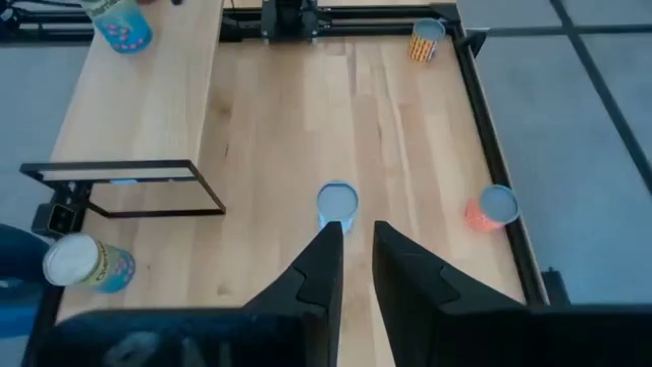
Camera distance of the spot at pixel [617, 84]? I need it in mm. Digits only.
1809
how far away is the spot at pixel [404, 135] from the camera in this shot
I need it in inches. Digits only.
25.0
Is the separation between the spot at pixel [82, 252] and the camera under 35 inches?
yes
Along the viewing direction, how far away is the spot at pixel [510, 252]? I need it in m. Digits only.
0.539
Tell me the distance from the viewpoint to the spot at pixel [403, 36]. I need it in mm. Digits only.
747
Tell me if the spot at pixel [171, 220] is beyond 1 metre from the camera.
no
